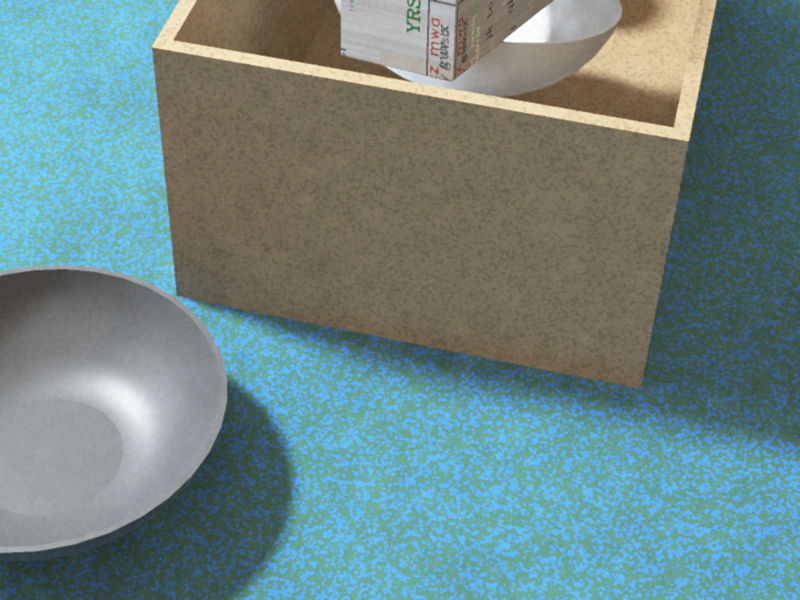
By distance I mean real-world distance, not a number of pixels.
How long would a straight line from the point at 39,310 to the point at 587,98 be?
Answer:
382 mm.
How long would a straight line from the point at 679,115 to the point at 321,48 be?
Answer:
366 mm.
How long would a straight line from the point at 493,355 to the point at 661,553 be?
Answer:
148 mm.
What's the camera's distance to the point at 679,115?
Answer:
764 mm.
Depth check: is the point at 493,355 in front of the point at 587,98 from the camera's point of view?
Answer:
Yes.
